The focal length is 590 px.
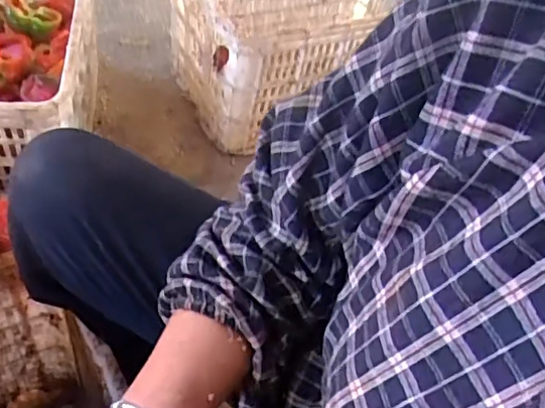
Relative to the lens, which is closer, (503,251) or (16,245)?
(503,251)

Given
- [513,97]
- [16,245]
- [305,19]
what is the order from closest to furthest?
[513,97]
[16,245]
[305,19]

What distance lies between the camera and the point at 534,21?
0.735 ft

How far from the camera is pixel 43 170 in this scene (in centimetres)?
45.2

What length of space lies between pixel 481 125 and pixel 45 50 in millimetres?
1003

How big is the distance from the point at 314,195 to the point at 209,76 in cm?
83.0

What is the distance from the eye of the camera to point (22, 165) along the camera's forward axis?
0.452 m

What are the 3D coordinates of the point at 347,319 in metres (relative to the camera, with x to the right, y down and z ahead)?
(0.039, 0.061, 0.312)

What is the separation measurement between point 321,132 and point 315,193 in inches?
1.67

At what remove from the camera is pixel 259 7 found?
1378 mm

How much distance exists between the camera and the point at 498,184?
22.5 centimetres

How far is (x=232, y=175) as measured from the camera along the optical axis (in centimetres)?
111.4

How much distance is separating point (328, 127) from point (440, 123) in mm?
94

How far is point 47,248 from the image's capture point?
47.6 centimetres

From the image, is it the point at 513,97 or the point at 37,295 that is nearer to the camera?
the point at 513,97

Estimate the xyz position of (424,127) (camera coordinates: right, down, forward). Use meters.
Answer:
(0.066, -0.033, 0.260)

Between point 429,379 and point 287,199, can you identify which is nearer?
point 429,379

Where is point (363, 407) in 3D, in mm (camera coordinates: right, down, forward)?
(42, 96, 278)

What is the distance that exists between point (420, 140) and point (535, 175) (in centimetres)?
5.9

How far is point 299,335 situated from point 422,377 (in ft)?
0.529

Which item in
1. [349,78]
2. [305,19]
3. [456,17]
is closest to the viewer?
[456,17]

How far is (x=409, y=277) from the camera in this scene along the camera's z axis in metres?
0.260

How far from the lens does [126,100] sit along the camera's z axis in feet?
3.994
